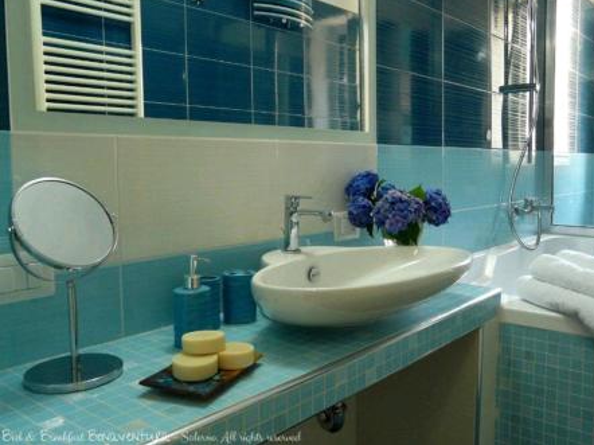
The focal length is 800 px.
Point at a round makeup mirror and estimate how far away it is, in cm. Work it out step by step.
Position in the image: (71, 253)
Edge pixels: (53, 178), (77, 390)
Apparent span = √((77 − 53)² + (390 − 178)²) = 213 px
Real span ≈ 36.6 cm
Depth = focal length × real span / apparent span = 800 × 36.6 / 213 = 137.5 cm
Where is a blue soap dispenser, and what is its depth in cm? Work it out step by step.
Position in the image: (191, 304)
Edge pixels: (180, 347), (196, 256)
Apparent span = √((196 − 180)² + (347 − 256)²) = 92 px
Real span ≈ 17.7 cm
Depth = focal length × real span / apparent span = 800 × 17.7 / 92 = 153.9 cm
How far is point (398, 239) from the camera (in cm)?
198.9
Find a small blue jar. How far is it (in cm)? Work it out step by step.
Position in the image: (238, 297)
Edge pixels: (235, 270), (241, 323)
Apparent span = √((241 − 235)² + (323 − 270)²) = 53 px
Real span ≈ 10.9 cm
Depth = focal length × real span / apparent span = 800 × 10.9 / 53 = 164.5 cm
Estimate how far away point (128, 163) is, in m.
1.561
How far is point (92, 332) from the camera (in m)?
1.523
